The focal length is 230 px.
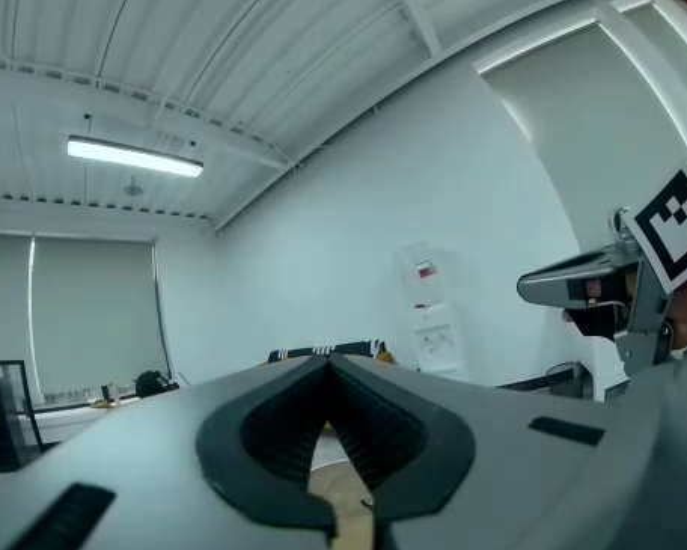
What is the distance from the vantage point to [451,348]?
1.491 metres

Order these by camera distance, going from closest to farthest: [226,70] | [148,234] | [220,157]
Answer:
[226,70] < [220,157] < [148,234]

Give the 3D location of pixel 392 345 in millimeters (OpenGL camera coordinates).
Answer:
(443, -644, -2044)

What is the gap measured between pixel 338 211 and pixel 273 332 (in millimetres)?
1781

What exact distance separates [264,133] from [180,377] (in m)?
3.216

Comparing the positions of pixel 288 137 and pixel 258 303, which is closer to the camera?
pixel 288 137

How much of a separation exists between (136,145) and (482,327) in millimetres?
3076

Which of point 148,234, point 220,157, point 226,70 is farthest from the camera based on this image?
point 148,234

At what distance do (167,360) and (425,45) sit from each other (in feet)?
14.876

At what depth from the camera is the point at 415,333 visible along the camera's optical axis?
1.609m

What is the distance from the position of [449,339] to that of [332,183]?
170.0 centimetres

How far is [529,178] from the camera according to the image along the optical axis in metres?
1.275

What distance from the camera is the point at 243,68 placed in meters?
1.246

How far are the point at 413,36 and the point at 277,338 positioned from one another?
3514mm

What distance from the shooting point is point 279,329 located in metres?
2.805

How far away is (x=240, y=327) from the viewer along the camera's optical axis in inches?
130.61

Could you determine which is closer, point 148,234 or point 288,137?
point 288,137

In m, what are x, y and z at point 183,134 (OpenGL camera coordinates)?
(-1.234, 1.054, -1.297)

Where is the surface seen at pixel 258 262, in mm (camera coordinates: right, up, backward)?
(-1122, 143, -2879)

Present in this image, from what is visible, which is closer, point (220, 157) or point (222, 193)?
point (220, 157)

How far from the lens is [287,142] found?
218.5 centimetres

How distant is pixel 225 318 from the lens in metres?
3.242

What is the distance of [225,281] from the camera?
336.7 centimetres
